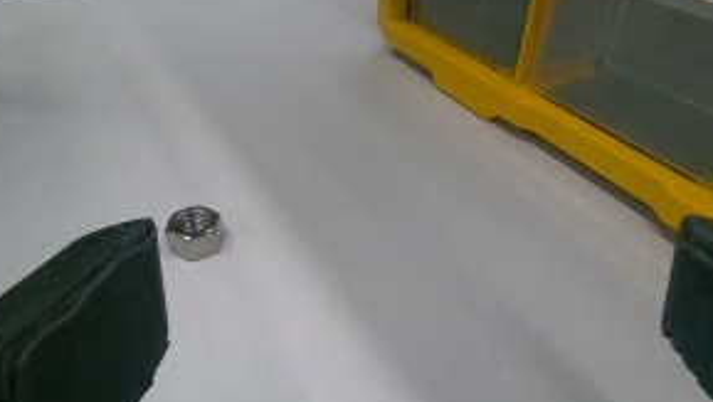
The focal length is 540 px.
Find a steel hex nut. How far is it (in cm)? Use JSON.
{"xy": [196, 223], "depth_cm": 22.6}
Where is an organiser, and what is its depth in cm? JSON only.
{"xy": [669, 35], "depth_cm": 21.9}
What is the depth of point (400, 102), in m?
0.338
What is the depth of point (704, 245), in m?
0.080
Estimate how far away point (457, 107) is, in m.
0.333
